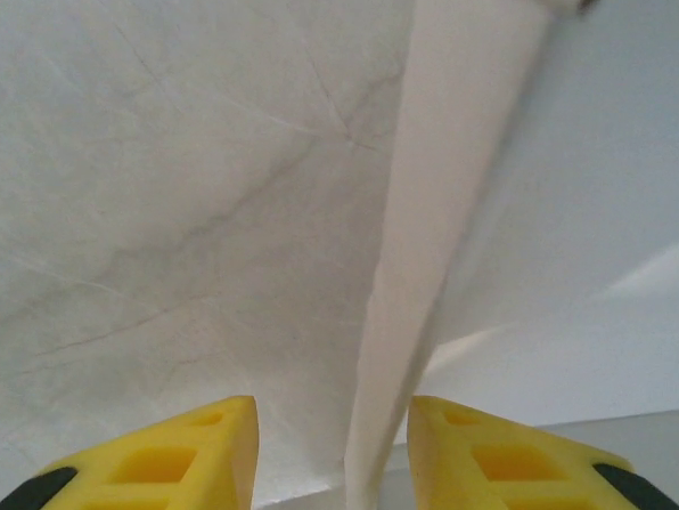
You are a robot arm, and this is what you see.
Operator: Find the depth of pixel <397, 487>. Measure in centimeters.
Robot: Around 13.4 cm.
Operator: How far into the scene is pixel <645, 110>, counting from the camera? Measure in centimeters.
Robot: About 15.6 cm.
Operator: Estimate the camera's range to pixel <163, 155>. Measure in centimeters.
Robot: Looks like 11.4 cm.
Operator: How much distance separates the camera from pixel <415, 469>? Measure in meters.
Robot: The depth is 0.089 m.
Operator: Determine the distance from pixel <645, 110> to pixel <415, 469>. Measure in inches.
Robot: About 5.8 in apart.
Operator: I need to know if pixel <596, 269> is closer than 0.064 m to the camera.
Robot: No.
